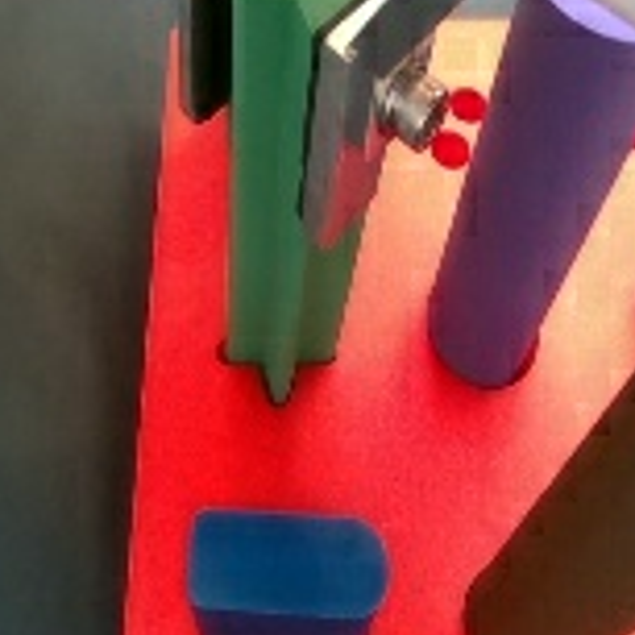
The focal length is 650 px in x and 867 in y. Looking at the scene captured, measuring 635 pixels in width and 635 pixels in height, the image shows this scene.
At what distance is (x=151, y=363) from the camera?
7.82 inches

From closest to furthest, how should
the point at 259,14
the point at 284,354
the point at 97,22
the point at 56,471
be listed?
the point at 259,14 < the point at 284,354 < the point at 56,471 < the point at 97,22

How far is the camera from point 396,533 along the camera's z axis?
18.8 centimetres

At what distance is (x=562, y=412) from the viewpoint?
20.6 centimetres

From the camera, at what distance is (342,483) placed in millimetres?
191

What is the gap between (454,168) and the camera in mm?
242

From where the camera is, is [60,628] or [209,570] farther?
[60,628]

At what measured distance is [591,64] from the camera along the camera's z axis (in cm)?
12.6

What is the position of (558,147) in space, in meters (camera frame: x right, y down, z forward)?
(0.050, -0.027, 0.141)

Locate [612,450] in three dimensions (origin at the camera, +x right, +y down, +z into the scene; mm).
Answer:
(46, 16, 110)

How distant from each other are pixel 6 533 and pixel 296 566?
10.2 centimetres

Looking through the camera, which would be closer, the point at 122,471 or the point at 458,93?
the point at 122,471

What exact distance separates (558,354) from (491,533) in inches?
2.03

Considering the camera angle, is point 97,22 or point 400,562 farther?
point 97,22

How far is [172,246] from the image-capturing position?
8.61 inches

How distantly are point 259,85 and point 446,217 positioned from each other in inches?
4.49

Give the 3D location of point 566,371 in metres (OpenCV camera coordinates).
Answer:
(0.076, 0.012, 0.212)

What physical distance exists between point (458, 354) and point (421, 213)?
48 mm

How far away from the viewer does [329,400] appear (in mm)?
202

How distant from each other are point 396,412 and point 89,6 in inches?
7.65

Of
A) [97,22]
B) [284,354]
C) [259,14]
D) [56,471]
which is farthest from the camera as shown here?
[97,22]

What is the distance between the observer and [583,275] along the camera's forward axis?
0.228m

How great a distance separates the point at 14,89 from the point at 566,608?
216 millimetres
